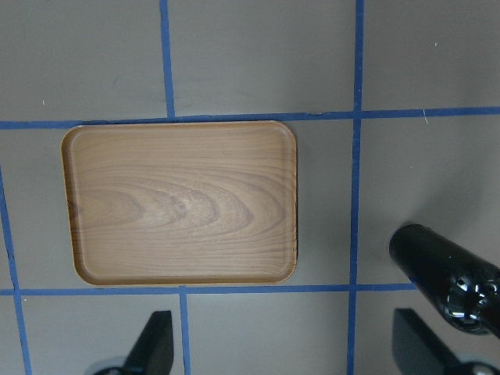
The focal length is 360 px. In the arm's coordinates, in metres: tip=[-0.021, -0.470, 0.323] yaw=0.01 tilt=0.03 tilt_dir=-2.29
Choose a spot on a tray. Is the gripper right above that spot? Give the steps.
Tray: pixel (176, 203)
Spot straight below the gripper: (267, 198)
Error right in the image: about -0.126 m
Error up in the image: about -0.005 m
Image right, in the arm's axes = (cos(yaw), sin(yaw)) = (cos(0.01), sin(0.01)) = (1.000, 0.010)
Image up, in the arm's axes = (-sin(yaw), cos(yaw)) = (-0.010, 1.000)
Move = error right * image right + error up * image up = -0.126 * (1.000, 0.010) + (-0.005) * (-0.010, 1.000) = (-0.126, -0.006) m
Target = tip + move = (-0.021, -0.470) + (-0.126, -0.006) = (-0.147, -0.476) m
Distance to move = sqrt((-0.126)^2 + (-0.006)^2) = 0.126 m
Lined up (within 0.02 m)? 0.126 >= 0.02, so no
